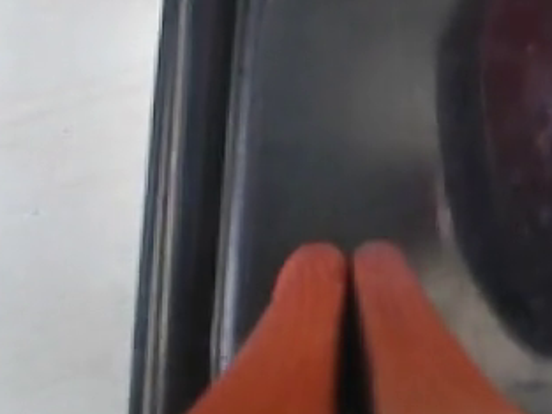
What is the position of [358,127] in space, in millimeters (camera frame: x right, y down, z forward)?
(17, -16, 179)

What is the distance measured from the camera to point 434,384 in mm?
84

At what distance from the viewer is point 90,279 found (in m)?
0.180

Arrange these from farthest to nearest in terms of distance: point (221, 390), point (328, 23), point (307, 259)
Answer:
1. point (328, 23)
2. point (307, 259)
3. point (221, 390)

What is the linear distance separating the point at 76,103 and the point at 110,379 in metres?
0.055

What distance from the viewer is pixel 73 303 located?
0.180 m

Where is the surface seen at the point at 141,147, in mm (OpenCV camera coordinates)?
(-28, -12, 181)

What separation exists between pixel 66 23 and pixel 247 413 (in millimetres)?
119

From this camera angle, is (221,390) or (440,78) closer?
(221,390)

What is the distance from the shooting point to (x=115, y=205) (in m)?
0.181

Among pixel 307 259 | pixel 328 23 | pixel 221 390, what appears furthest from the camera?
pixel 328 23

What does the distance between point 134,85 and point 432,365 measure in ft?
0.364

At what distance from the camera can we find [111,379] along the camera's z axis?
18.2 centimetres

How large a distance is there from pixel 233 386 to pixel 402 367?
1.6cm

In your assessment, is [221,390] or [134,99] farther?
[134,99]

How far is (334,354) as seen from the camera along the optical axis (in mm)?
92

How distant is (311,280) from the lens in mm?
106

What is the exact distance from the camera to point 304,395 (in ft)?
0.273

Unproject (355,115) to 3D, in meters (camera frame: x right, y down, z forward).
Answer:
(0.016, -0.019, 0.179)

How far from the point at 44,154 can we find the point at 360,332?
10.1 cm

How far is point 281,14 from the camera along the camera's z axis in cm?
17.7

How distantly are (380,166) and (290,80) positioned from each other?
0.085 feet

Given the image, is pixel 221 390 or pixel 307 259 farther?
pixel 307 259
